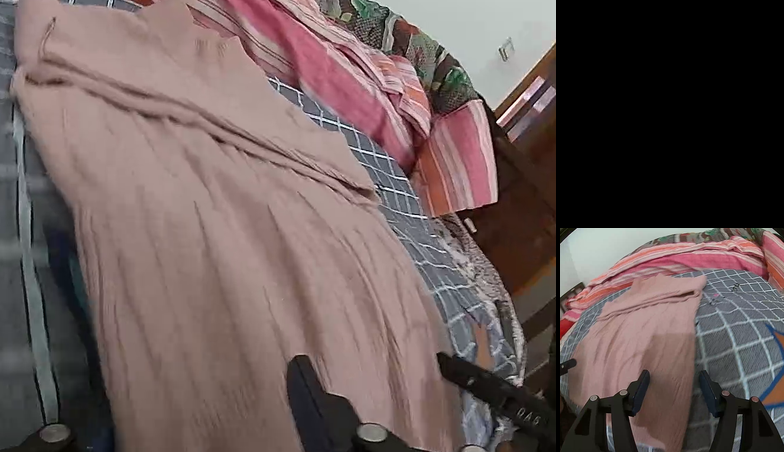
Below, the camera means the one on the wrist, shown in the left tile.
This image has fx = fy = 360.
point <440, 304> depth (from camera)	35.3cm.
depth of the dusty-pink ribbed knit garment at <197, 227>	15.2cm.
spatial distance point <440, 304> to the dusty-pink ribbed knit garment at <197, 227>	29.9cm.
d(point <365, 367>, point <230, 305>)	8.9cm.
